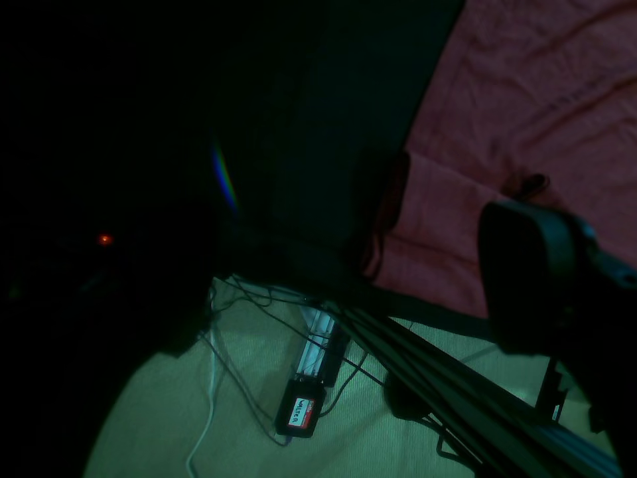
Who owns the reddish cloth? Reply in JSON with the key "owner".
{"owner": "can't tell from the photo"}
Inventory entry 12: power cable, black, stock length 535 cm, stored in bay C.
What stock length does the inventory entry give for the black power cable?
535 cm
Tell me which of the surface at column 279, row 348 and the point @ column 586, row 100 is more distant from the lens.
surface at column 279, row 348
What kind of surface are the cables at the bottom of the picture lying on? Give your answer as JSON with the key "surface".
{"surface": "a pale, textured floor"}
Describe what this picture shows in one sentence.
A dimly lit view looks down past dark gripper parts at a reddish cloth on a dark surface, with cables and a small black box with a label on the pale floor below.
